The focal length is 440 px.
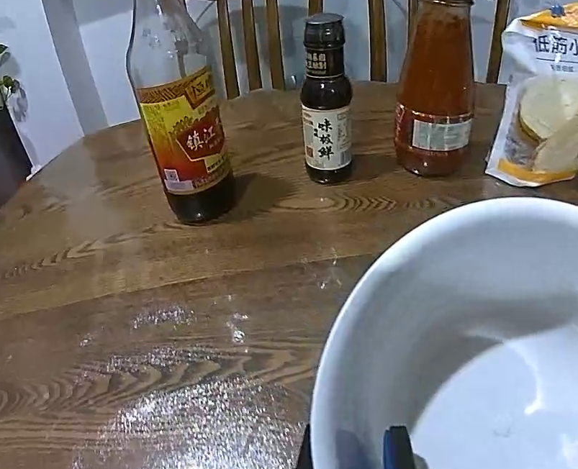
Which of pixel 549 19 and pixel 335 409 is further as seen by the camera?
pixel 549 19

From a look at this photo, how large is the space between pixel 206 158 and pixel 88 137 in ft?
1.12

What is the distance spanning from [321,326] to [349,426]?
0.20 m

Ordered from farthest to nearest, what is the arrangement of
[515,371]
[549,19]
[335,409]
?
[549,19] > [515,371] > [335,409]

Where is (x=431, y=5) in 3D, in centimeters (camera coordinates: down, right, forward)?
(-19.3, 10.5, 31.4)

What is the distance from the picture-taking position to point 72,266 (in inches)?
15.12

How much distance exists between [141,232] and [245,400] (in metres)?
0.21

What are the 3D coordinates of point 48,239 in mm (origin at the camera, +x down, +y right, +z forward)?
(-8, -258, 424)

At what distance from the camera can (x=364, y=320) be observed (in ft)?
0.34

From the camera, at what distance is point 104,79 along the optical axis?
4.402 feet

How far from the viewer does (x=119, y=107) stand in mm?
1418

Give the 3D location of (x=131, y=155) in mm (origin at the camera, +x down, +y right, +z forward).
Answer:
(-104, -196, 522)

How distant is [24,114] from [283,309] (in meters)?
1.31

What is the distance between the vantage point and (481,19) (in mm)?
1176

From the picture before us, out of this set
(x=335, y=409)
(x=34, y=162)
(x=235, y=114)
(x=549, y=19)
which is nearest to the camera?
(x=335, y=409)

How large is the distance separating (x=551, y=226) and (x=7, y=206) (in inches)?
23.47

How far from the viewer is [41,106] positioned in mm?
1190

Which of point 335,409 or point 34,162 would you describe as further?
point 34,162

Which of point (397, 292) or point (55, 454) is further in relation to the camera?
point (55, 454)

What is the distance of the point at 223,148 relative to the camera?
0.37 meters

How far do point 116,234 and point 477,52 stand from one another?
1.26m

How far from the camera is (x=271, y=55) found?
1.16 meters

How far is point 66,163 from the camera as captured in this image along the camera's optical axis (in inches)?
21.50
